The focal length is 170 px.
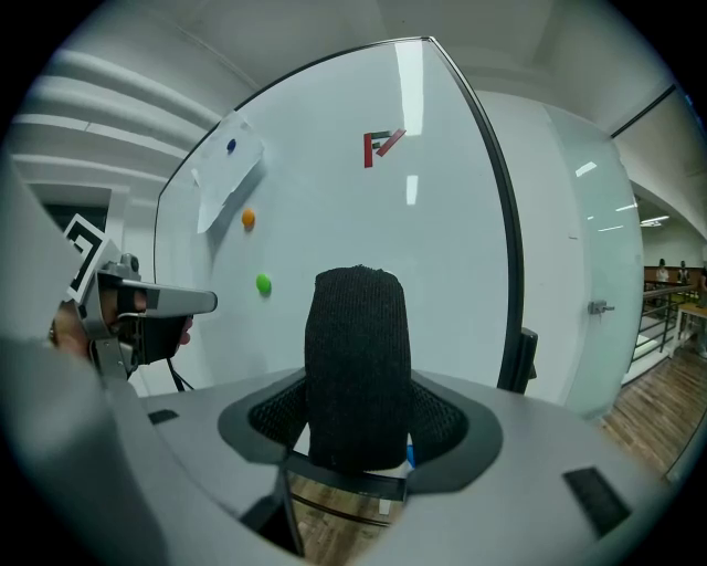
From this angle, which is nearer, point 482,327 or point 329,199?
point 482,327

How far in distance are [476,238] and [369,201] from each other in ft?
0.429

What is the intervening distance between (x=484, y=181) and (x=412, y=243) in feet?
0.384

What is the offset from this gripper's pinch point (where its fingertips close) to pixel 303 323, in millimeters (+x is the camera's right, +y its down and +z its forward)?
(-69, 1, 124)

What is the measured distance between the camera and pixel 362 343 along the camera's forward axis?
86mm

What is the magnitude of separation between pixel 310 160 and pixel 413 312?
25.4cm

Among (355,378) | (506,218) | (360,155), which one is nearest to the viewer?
(355,378)

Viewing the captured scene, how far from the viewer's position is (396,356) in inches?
3.33

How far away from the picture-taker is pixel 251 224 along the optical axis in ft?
0.820

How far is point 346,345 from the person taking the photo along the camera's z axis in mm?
87

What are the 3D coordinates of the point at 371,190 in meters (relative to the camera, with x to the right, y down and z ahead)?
(0.019, -0.116, 0.187)

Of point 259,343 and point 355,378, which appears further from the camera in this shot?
point 259,343

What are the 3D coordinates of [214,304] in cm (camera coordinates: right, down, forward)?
(-16.1, 2.2, 15.7)

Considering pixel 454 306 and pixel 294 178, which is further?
pixel 294 178

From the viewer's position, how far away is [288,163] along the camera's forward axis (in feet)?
0.723

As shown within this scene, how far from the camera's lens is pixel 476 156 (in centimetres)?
14.5

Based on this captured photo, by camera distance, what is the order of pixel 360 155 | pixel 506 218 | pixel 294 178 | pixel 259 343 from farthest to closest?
1. pixel 259 343
2. pixel 294 178
3. pixel 360 155
4. pixel 506 218

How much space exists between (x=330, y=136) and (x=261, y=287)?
25.4 centimetres

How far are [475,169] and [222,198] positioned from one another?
42.3cm

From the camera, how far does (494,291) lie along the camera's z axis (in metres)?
0.155

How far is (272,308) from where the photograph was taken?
24.7cm

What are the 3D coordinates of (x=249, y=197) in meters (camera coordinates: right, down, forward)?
(-0.193, -0.159, 0.250)

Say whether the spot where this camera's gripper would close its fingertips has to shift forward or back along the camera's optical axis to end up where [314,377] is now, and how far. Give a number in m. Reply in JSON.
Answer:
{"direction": "back", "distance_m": 0.020}

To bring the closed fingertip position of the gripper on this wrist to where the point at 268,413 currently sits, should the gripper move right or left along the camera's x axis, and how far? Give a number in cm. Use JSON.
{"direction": "left", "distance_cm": 3.2}

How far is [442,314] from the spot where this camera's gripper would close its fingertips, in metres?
0.126

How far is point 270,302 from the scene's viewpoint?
0.812 ft

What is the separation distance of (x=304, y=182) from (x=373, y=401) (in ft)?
0.868
